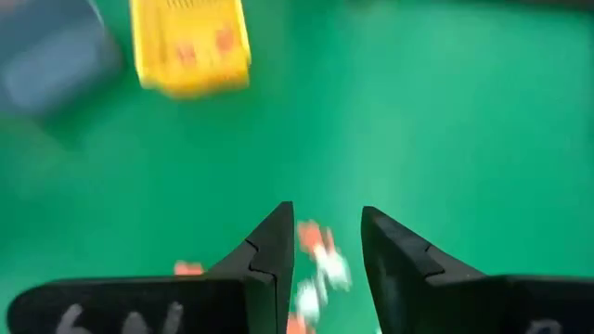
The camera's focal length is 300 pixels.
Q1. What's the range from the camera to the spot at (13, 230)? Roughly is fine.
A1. Around 323 millimetres.

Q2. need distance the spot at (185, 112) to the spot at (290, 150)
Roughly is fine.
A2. Around 136 millimetres.

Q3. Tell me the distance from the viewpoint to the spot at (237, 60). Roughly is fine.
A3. Around 313 millimetres.

